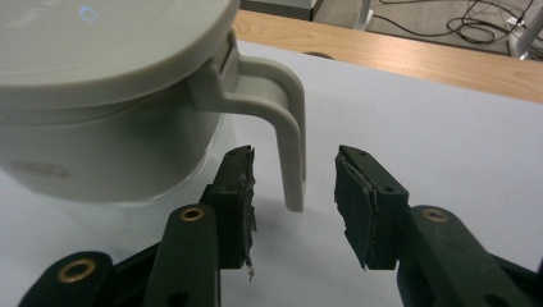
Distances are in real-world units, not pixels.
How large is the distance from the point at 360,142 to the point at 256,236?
9.4 centimetres

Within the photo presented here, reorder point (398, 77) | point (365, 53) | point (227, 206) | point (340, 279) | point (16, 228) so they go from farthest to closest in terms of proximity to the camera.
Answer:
point (365, 53), point (398, 77), point (16, 228), point (340, 279), point (227, 206)

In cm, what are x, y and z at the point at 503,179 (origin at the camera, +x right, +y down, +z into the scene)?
(14.1, 1.6, 16.7)

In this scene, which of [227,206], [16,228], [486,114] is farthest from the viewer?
[486,114]

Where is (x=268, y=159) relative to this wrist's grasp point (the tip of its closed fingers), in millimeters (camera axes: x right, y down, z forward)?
(-11, -2, 70)

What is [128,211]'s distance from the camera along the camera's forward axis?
162mm

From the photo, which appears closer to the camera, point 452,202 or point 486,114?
point 452,202

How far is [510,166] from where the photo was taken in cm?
17.2

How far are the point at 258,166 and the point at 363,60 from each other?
0.178 metres

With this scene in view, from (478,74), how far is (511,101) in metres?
0.068

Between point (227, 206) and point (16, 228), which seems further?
point (16, 228)

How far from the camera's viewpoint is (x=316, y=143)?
0.621 feet

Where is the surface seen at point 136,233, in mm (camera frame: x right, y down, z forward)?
(-75, 45, 154)

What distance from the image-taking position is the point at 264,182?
0.172m

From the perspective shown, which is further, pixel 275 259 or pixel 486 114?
pixel 486 114

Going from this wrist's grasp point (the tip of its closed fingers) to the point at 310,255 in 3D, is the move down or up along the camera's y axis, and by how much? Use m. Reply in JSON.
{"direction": "down", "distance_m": 0.046}

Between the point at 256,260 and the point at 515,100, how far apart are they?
22.5cm

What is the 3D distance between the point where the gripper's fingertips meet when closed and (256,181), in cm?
6.3

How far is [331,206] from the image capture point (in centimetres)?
16.0

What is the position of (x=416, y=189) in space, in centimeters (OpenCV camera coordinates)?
(8.6, 2.2, 16.4)

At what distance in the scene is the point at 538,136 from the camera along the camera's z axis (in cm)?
18.7

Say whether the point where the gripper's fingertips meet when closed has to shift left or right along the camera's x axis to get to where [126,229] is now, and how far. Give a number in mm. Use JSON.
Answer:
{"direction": "left", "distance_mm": 90}

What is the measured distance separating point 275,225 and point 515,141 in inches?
6.71

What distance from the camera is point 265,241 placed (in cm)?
14.9

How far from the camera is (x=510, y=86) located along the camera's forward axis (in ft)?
0.828

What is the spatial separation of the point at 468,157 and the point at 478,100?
0.208 ft

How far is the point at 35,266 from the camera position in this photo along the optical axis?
144 mm
